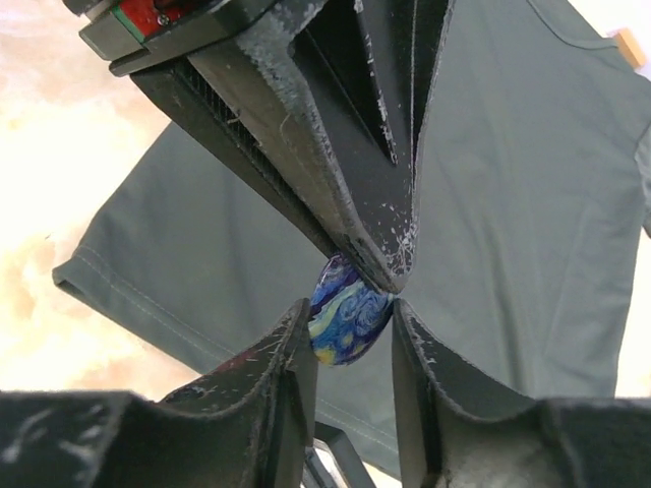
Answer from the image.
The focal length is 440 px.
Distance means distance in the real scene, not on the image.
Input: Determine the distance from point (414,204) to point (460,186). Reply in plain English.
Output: The direct distance between point (414,204) and point (460,186) works out to 25.9 cm.
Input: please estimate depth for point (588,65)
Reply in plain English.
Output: Point (588,65) sits 49.9 cm from the camera.
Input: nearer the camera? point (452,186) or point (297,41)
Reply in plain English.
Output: Of point (452,186) and point (297,41), the lower depth value goes to point (297,41).
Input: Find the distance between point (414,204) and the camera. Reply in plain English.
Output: Point (414,204) appears at a camera distance of 11.9 cm.
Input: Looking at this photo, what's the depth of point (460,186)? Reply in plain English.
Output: From the lens, point (460,186) is about 36.0 cm away.
